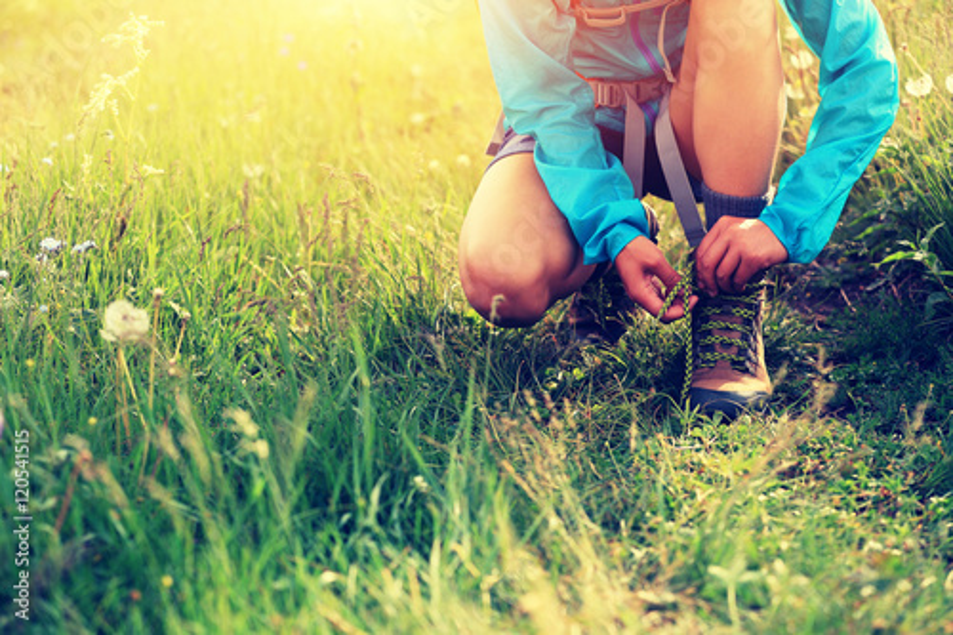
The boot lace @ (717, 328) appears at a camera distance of 1.68 m.
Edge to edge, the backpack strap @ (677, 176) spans 0.03 m.
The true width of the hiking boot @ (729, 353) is 0.09 m.
